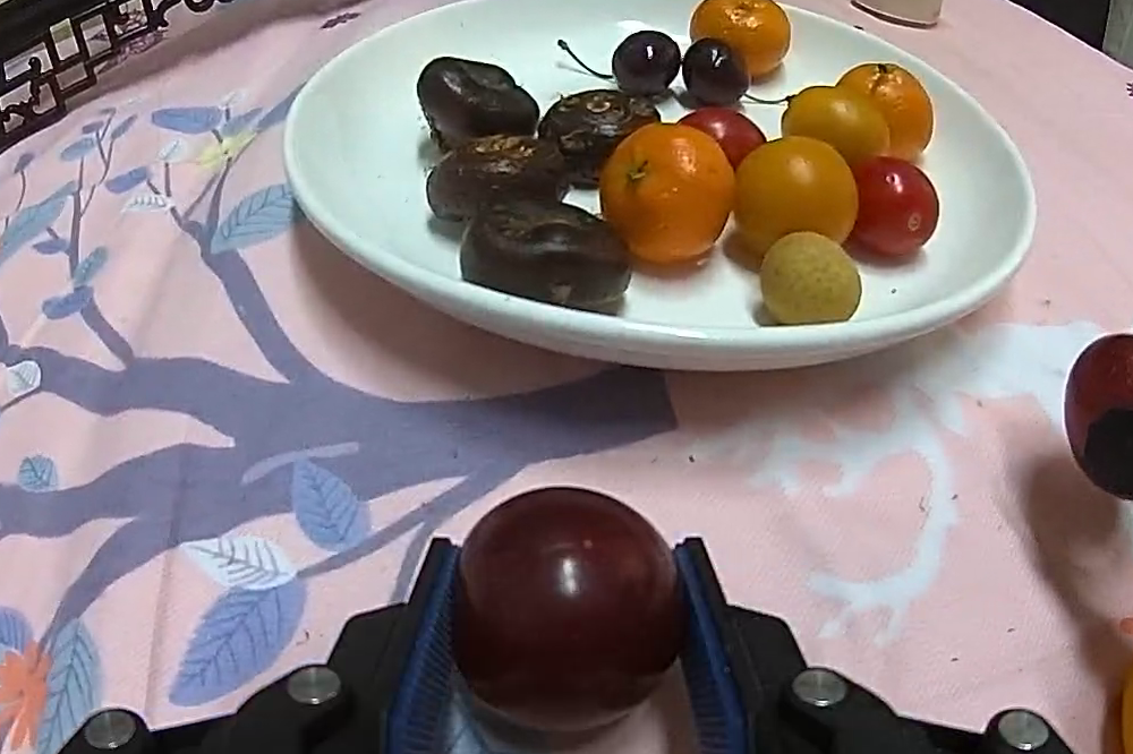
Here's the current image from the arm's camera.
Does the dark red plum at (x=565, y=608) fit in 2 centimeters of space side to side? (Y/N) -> N.
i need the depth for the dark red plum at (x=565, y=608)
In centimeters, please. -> 9.3
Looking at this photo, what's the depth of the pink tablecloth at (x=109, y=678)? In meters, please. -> 0.118
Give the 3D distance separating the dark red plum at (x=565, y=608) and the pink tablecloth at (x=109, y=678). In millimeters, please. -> 108
